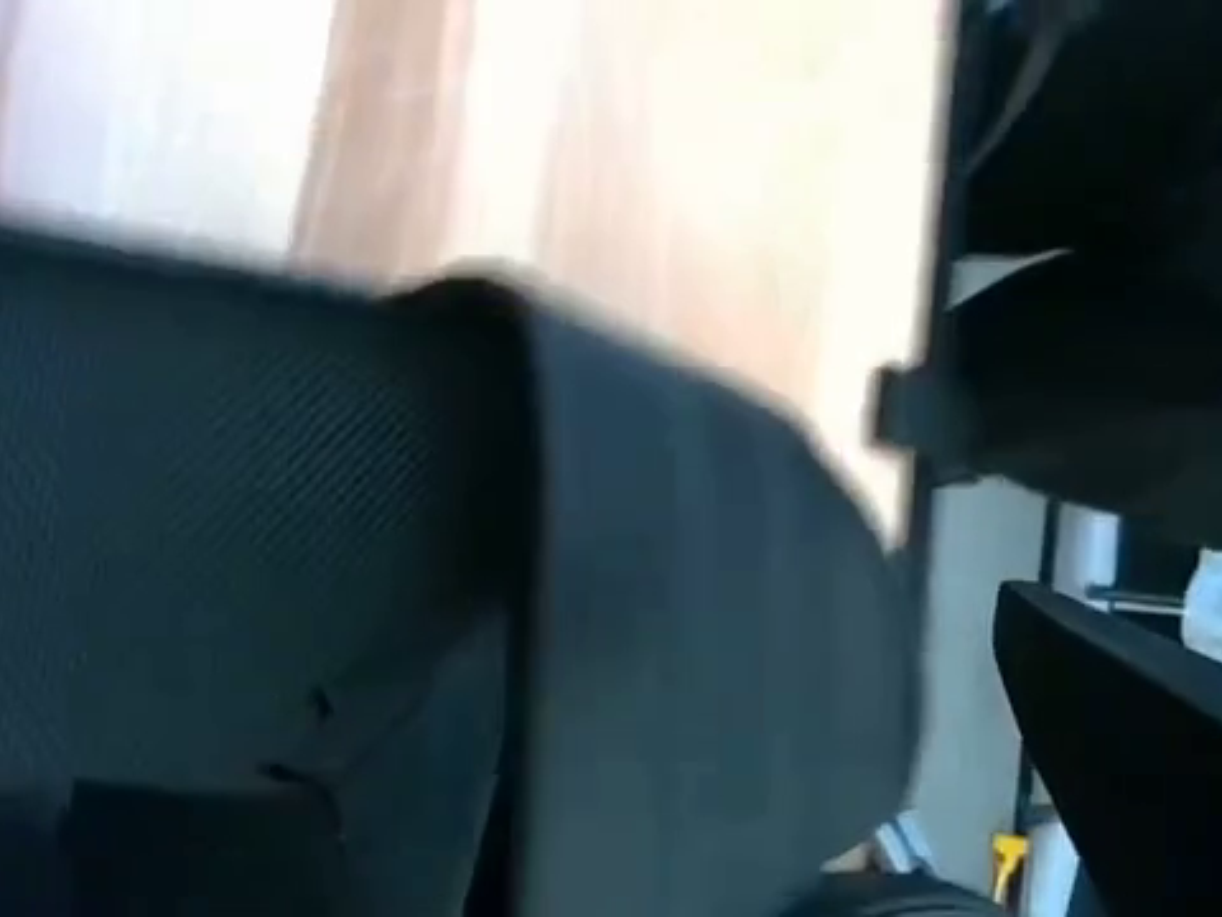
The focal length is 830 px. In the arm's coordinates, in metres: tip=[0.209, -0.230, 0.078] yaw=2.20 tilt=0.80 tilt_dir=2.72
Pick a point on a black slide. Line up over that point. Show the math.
Black slide: at (372, 587)
Going straight down, the gripper lands at: (507, 570)
Error right in the picture: about -0.038 m
Error up in the picture: about 0.003 m
Picture right, in the arm's axes = (cos(yaw), sin(yaw)) = (cos(2.20), sin(2.20)) = (-0.589, 0.808)
Picture up, in the arm's axes = (-sin(yaw), cos(yaw)) = (-0.808, -0.589)
Move = error right * picture right + error up * picture up = -0.038 * (-0.589, 0.808) + 0.003 * (-0.808, -0.589) = (0.020, -0.032) m
Target = tip + move = (0.209, -0.230) + (0.020, -0.032) = (0.229, -0.262) m
Length of the move = sqrt(0.020^2 + (-0.032)^2) = 0.038 m
Lined up to begin with (within 0.02 m)? 0.038 >= 0.02, so no
